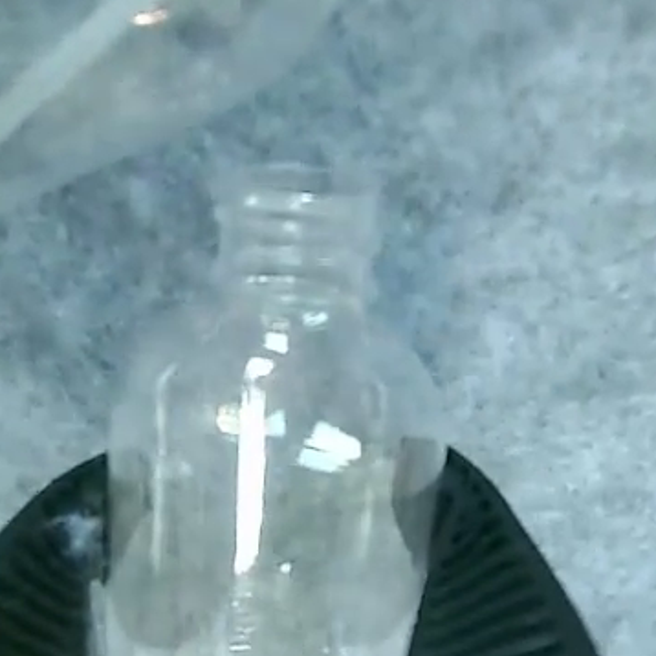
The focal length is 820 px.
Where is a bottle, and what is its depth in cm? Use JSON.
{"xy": [279, 426], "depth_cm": 11.1}
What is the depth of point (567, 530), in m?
0.13
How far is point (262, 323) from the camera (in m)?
0.11
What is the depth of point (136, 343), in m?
0.12
